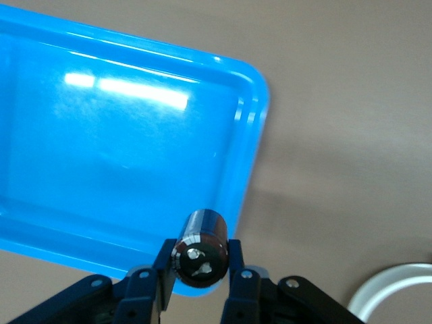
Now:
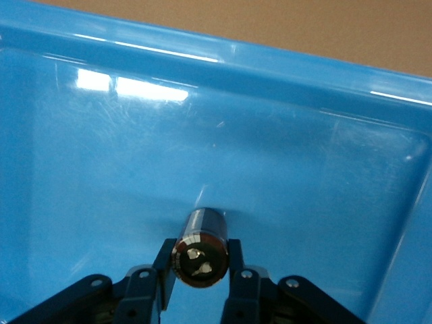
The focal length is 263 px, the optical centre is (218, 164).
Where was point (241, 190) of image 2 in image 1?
[137, 120]
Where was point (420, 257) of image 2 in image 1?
[236, 160]
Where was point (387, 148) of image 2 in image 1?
[217, 97]
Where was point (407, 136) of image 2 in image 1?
[227, 90]
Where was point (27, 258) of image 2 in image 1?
[7, 165]
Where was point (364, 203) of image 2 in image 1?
[208, 130]
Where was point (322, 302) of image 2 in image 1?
on the gripper
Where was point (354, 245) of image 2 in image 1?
[205, 157]
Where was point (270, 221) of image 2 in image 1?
[155, 140]
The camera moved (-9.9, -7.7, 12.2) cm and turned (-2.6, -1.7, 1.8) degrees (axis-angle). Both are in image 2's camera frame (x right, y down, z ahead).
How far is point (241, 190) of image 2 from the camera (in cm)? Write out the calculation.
In image 1: (137, 120)
Lens distortion: small
With the camera's turn undone = (137, 120) rotated by (2.6, 1.7, -1.8) degrees = (143, 111)
Shift in x = 143 - 241 = -98 px
Pixels from centre = 143 - 218 = -75 px
Depth = (focal length * move right - pixels from centre * move ahead) / shift = (263 * (-9.9) - (-75) * 12.2) / (-98) = (-2603.7 - (-915)) / (-98) = -1688.7 / (-98) = 17.2 cm
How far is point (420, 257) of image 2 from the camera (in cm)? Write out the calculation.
In image 1: (236, 160)
Lens distortion: small
With the camera's turn undone = (236, 160) rotated by (2.6, 1.7, -1.8) degrees = (244, 147)
Shift in x = 244 - 420 = -176 px
Pixels from centre = 244 - 218 = 26 px
Depth = (focal length * move right - pixels from centre * move ahead) / shift = (263 * (-9.9) - 26 * 12.2) / (-176) = (-2603.7 - 317.2) / (-176) = -2920.9 / (-176) = 16.6 cm
